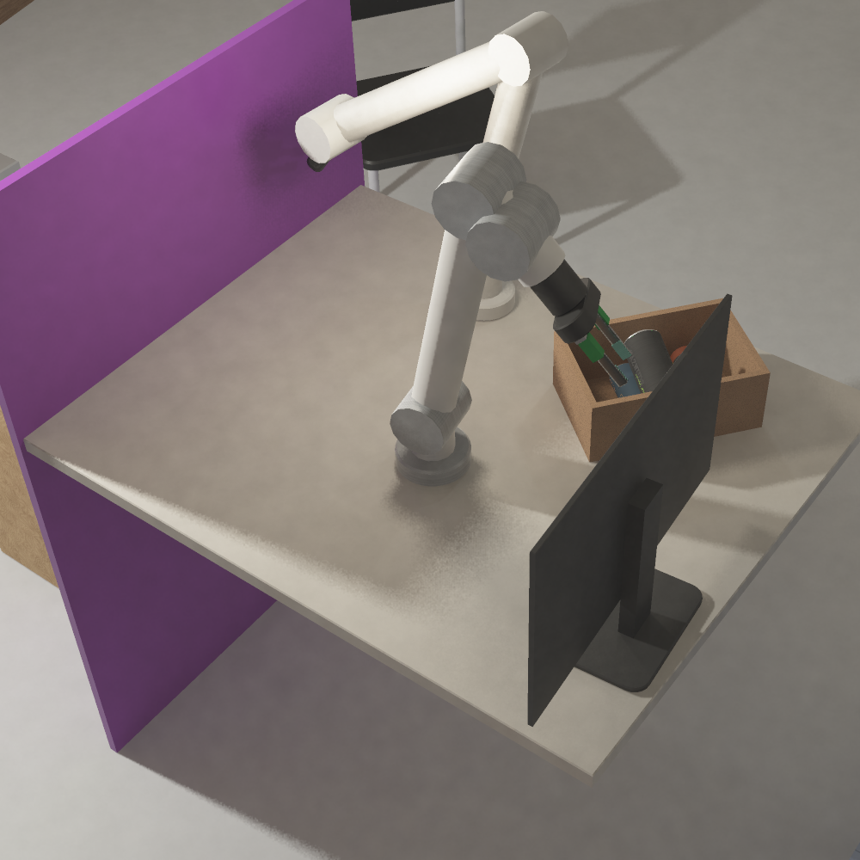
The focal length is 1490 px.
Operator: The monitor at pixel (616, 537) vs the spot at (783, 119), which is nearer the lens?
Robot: The monitor at pixel (616, 537)
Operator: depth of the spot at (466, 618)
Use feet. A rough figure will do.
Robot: 7 feet
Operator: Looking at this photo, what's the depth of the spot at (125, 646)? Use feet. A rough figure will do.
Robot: 10 feet
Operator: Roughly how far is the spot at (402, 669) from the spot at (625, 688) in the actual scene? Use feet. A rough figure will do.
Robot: 1 foot
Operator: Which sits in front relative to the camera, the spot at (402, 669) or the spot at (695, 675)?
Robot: The spot at (402, 669)
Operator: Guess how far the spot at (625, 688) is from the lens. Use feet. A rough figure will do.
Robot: 7 feet
